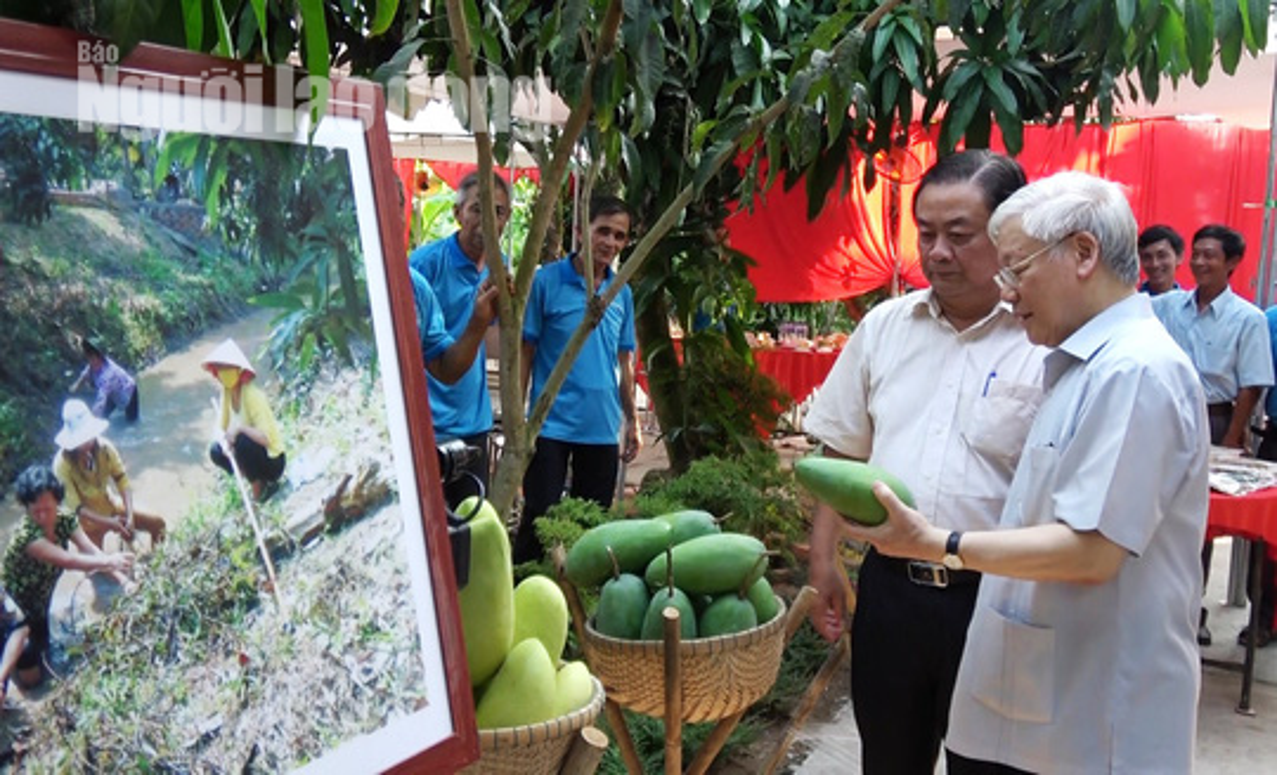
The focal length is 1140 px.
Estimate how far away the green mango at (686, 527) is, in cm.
181.2
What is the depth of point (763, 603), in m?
1.73
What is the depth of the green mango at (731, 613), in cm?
166.4
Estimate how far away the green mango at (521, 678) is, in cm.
106.0
